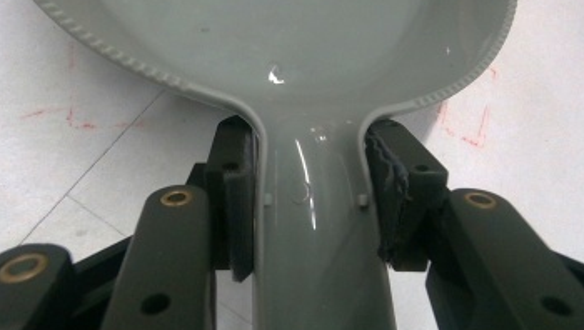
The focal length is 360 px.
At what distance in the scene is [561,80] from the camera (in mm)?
188

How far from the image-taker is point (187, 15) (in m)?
0.124

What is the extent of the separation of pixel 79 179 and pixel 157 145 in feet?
0.087

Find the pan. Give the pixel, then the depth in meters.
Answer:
(281, 29), 0.134 meters

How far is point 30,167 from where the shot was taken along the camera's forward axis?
0.111 m

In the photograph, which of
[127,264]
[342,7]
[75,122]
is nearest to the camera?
[127,264]

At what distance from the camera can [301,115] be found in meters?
0.106

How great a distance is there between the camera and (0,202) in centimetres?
10.6

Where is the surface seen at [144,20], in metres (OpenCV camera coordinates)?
(-0.048, -0.047, 0.118)

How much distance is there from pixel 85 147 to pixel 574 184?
21.0cm

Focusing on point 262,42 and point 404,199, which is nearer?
point 404,199

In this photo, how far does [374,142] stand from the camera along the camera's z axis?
0.095m

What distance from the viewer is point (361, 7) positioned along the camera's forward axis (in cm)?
14.6

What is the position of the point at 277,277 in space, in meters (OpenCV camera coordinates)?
(-0.003, 0.027, 0.085)

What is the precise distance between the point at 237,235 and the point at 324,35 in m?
0.088

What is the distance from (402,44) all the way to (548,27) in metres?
0.109

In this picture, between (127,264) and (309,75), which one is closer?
(127,264)

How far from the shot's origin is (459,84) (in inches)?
4.40
